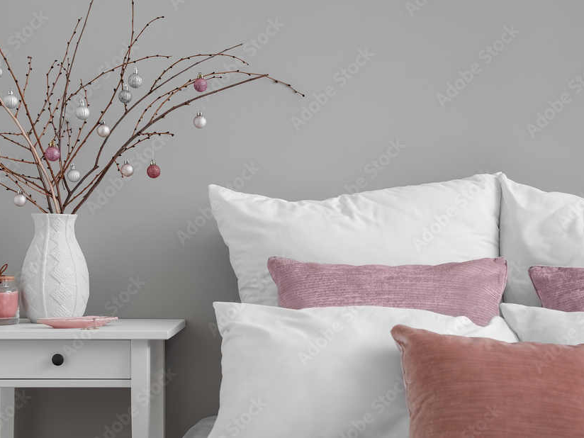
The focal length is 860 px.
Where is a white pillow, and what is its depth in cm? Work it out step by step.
Position in the image: (358, 229)
Endpoints: (225, 240), (497, 217)
Size in the image = sqrt((497 - 225)**2 + (240 - 217)**2) = 273 px
Real size ~ 60.4 cm
Depth = focal length * real size / size in the image = 860 * 60.4 / 273 = 190.3 cm
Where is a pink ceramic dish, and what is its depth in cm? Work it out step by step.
Position in the image: (76, 322)
Endpoints: (38, 322), (118, 319)
Size in the image = sqrt((118 - 38)**2 + (322 - 319)**2) = 80 px
Real size ~ 17.1 cm
Depth = focal length * real size / size in the image = 860 * 17.1 / 80 = 183.8 cm
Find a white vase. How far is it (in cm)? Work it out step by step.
Position in the image: (54, 270)
Endpoints: (54, 213), (54, 317)
Size in the image = 317 - 213 = 104 px
Real size ~ 23.2 cm
Depth = focal length * real size / size in the image = 860 * 23.2 / 104 = 191.8 cm
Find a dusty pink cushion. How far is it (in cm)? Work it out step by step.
Position in the image: (394, 286)
Endpoints: (275, 282), (502, 288)
Size in the image = sqrt((502 - 275)**2 + (288 - 282)**2) = 227 px
Real size ~ 45.9 cm
Depth = focal length * real size / size in the image = 860 * 45.9 / 227 = 173.9 cm
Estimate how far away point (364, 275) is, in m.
1.736
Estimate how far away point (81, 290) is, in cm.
194.1
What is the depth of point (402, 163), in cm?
208.9
